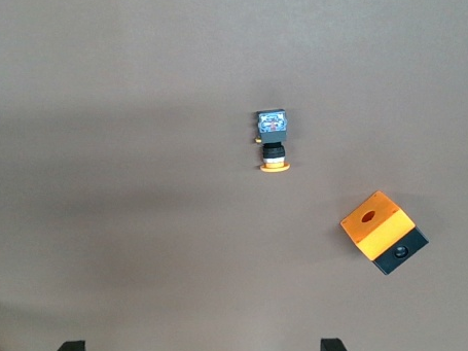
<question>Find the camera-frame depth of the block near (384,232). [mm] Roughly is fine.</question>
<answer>497 mm</answer>
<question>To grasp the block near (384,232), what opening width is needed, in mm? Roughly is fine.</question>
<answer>95 mm</answer>
